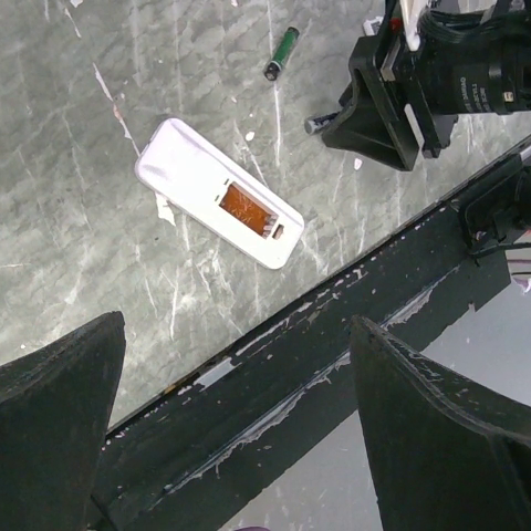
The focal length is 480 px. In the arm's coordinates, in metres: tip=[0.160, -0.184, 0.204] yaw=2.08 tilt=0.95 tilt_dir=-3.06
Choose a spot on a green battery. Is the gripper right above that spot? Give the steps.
Green battery: at (281, 55)
Spot straight below the gripper: (101, 279)
Offset right in the image ≈ 0.128 m
Offset up in the image ≈ 0.166 m
Image right, in the arm's axes = (cos(yaw), sin(yaw)) = (cos(2.08), sin(2.08)) = (-0.487, 0.873)
Image up, in the arm's axes = (-sin(yaw), cos(yaw)) = (-0.873, -0.487)
Move = offset right × image right + offset up × image up = 0.128 × (-0.487, 0.873) + 0.166 × (-0.873, -0.487) = (-0.207, 0.031) m
Goal = tip + move = (0.160, -0.184) + (-0.207, 0.031) = (-0.047, -0.153) m
Length of the move = √((-0.207)² + 0.031²) = 0.209 m
Lined up (within 0.02 m)? 0.209 ≥ 0.02, so no
